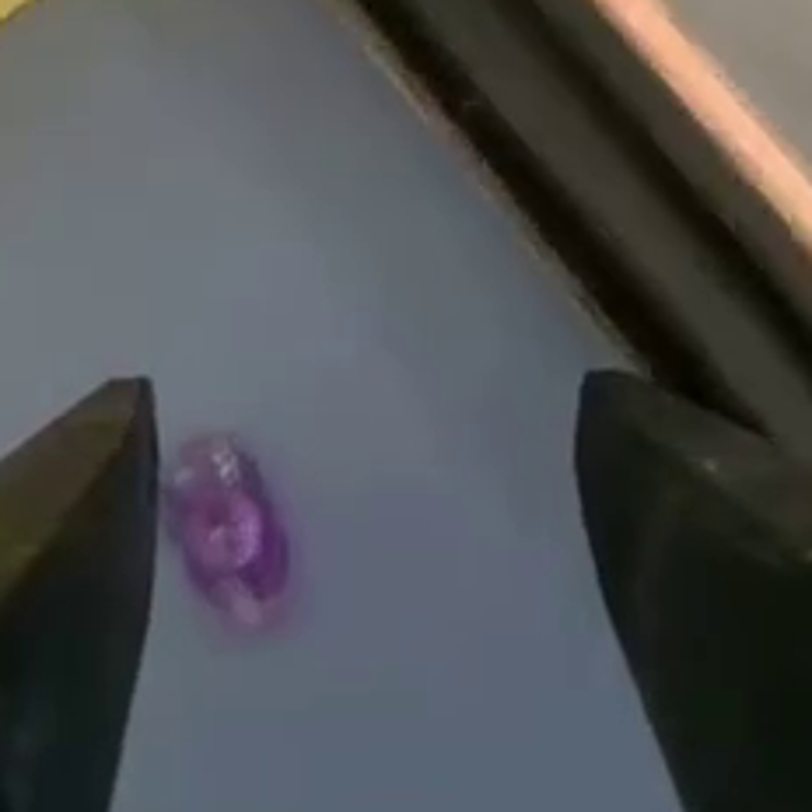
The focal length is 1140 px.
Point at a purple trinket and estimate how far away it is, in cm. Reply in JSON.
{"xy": [222, 526], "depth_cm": 14.6}
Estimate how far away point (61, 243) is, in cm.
15.7
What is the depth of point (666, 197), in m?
0.144
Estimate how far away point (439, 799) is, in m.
0.138
